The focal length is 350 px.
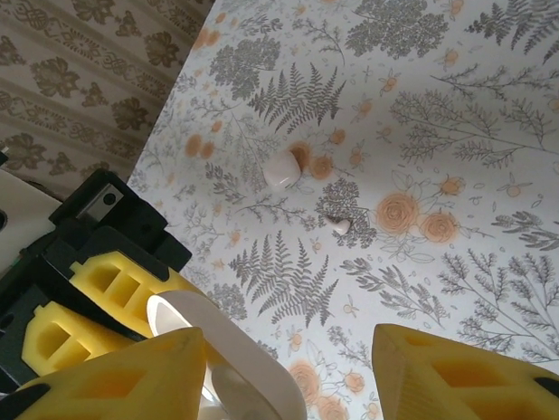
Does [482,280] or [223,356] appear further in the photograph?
[482,280]

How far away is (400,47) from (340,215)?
7.72 inches

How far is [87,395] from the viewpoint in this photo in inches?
2.54

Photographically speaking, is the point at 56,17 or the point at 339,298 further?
the point at 56,17

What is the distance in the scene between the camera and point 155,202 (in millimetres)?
601

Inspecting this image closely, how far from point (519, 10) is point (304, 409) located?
1.268ft

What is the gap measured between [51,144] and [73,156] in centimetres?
4.2

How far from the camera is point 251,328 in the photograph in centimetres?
41.2

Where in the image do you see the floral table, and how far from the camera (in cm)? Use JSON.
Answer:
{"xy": [464, 127], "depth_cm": 31.9}

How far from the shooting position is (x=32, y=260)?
0.14 meters

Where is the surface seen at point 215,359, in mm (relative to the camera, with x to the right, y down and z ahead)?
(-17, 39, 93)

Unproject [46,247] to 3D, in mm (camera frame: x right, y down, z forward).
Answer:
(-95, 15, 145)

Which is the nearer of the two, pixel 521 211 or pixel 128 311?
pixel 128 311

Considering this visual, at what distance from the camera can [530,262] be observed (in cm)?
26.5

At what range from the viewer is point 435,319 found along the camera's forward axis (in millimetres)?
296

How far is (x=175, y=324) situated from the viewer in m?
0.10

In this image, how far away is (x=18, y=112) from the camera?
585 mm

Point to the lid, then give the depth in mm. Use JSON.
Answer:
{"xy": [237, 353], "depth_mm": 93}

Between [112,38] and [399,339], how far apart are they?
72.2 centimetres
